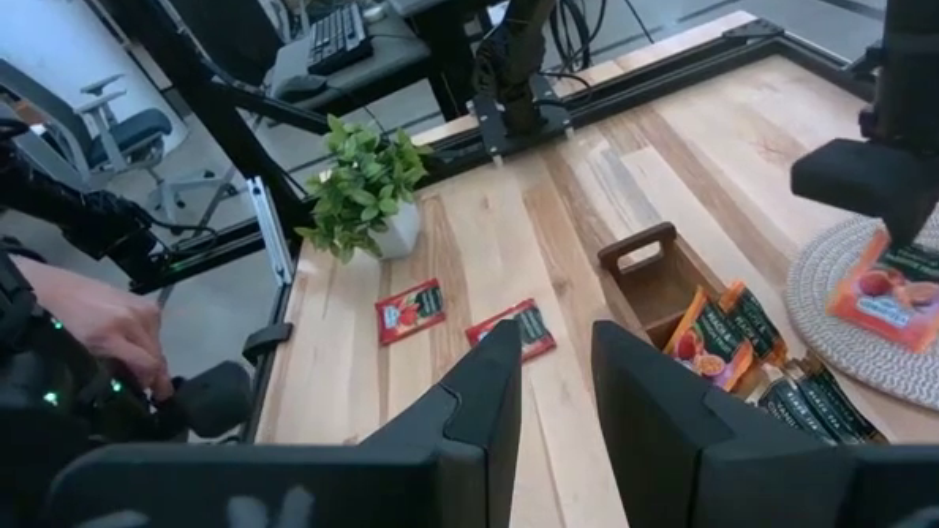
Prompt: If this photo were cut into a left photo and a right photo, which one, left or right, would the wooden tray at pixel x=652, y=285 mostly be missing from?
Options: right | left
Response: left

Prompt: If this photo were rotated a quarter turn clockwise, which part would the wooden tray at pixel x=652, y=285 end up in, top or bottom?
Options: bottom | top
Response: bottom

